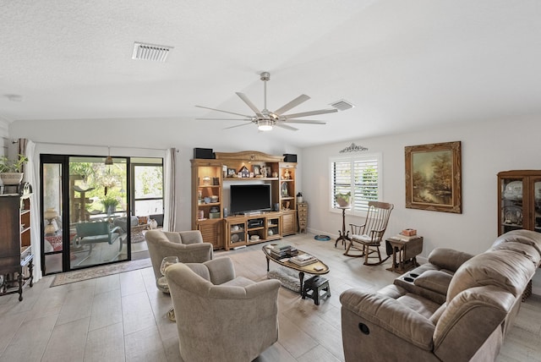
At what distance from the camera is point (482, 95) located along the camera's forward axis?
311 centimetres

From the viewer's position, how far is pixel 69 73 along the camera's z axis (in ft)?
7.25

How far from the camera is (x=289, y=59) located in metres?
2.66

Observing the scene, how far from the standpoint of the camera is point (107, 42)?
1.79 metres

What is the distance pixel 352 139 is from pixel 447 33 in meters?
3.64

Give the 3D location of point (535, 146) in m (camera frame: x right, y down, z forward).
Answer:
(3.70, -0.48, 3.34)

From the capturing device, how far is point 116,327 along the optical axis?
2.65m

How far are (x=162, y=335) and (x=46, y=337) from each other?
1208 mm

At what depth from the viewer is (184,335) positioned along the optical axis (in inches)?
77.9

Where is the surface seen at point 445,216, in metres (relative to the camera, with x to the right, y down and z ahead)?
(3.12, 0.64, 4.26)

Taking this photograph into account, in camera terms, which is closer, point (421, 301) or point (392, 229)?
point (421, 301)

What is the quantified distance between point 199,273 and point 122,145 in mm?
3426

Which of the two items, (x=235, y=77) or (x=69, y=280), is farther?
(x=69, y=280)

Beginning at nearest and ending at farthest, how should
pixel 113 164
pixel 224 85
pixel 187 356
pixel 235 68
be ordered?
pixel 187 356, pixel 235 68, pixel 224 85, pixel 113 164

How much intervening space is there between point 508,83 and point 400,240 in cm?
262

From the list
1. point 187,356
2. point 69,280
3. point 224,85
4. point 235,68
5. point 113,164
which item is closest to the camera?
point 187,356

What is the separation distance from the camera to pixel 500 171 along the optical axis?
3637mm

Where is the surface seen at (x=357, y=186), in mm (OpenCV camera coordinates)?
(2104, 132, 5742)

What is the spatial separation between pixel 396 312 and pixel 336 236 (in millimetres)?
4658

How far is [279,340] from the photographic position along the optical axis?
8.01 ft

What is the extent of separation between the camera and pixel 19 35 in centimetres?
157

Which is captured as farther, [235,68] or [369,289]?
[369,289]

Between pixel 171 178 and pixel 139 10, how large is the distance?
3.93m
